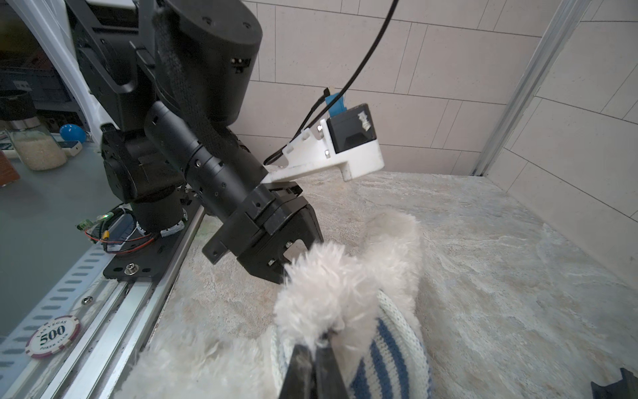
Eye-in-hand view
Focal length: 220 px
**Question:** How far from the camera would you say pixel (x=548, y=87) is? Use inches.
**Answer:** 20.5 in

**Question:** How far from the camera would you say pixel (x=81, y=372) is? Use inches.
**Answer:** 8.6 in

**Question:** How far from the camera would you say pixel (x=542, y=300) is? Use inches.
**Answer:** 13.0 in

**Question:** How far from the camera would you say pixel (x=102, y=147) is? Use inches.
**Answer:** 10.2 in

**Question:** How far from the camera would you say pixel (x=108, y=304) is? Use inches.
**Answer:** 10.6 in

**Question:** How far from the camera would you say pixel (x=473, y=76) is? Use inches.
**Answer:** 21.7 in

